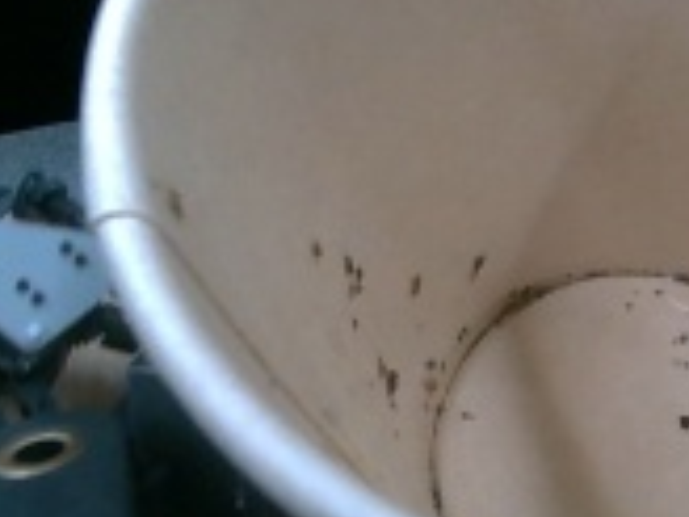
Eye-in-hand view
In terms of depth, which comes first from the camera: pixel <90, 279> or pixel <31, 119>?
pixel <90, 279>
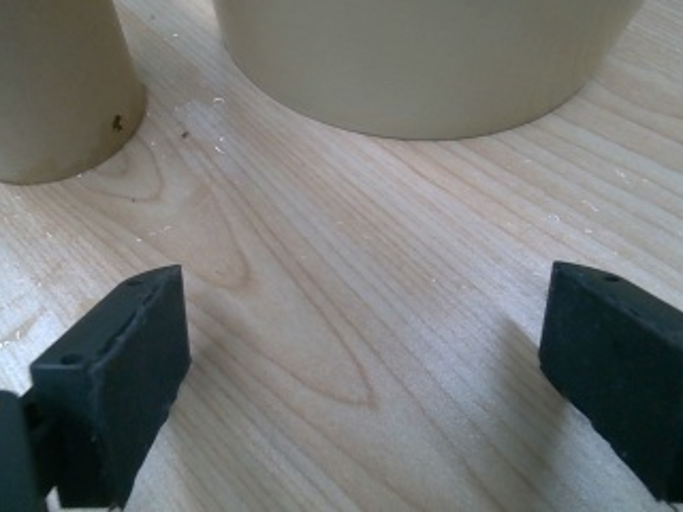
In terms of depth, which comes first from the camera: pixel <459, 154> or pixel <551, 400>?
pixel <551, 400>
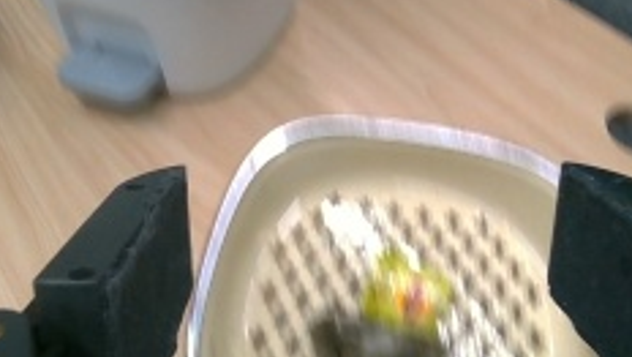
In terms of depth, which comes first from the camera: pixel <232, 148> or pixel <415, 282>?
pixel <415, 282>
